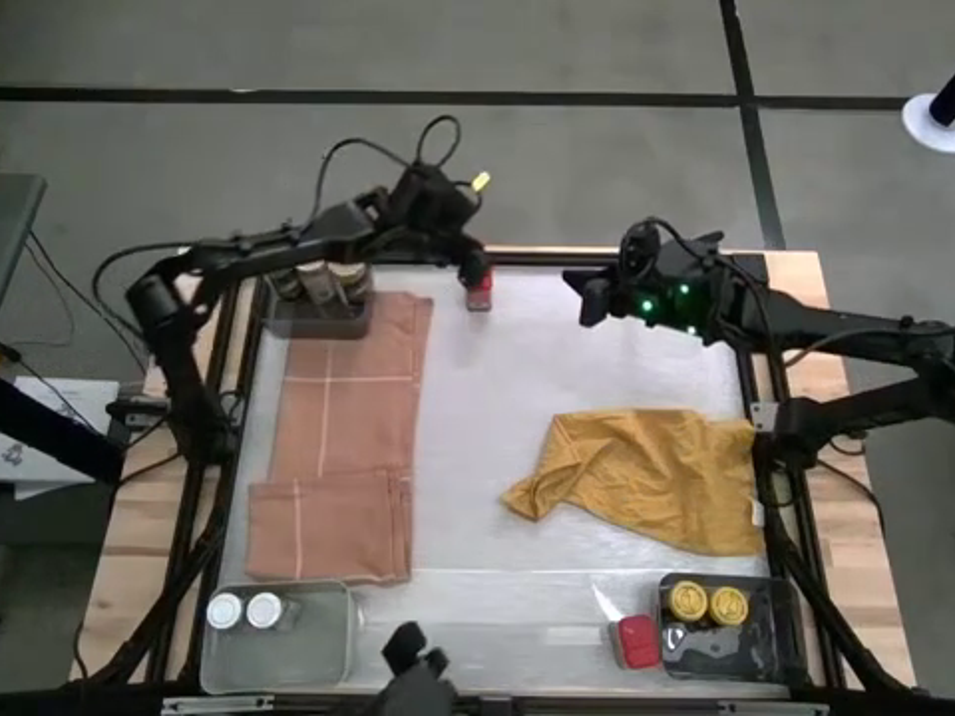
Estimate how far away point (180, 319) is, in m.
0.696
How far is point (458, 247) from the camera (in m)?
0.931
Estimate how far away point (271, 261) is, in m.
0.741
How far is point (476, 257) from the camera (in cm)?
88.9
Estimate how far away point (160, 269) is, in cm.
72.6
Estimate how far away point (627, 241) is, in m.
0.767
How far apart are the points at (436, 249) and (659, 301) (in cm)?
32.1
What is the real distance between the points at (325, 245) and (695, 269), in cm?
43.5
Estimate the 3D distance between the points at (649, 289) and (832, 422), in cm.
32.4
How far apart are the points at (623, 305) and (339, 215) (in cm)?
37.7
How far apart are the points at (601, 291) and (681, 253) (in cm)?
9.9
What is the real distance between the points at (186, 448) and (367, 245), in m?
0.435
